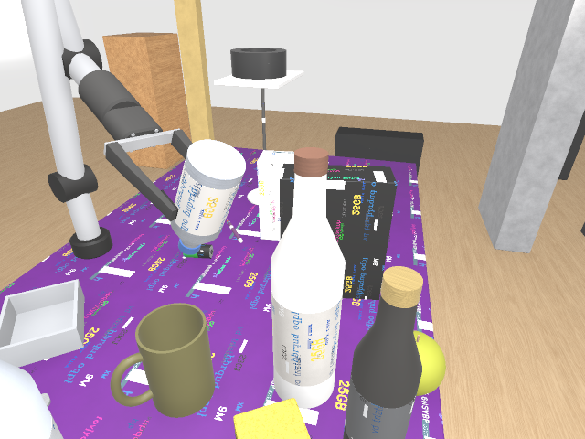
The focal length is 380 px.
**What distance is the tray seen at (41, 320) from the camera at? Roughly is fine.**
Around 559 millimeters

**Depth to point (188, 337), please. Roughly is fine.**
Around 467 millimeters

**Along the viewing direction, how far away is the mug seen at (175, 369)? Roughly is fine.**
Around 394 millimeters

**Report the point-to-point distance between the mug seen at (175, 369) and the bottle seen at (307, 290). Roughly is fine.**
Around 169 millimeters

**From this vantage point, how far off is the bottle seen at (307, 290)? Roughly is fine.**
Around 354 millimeters

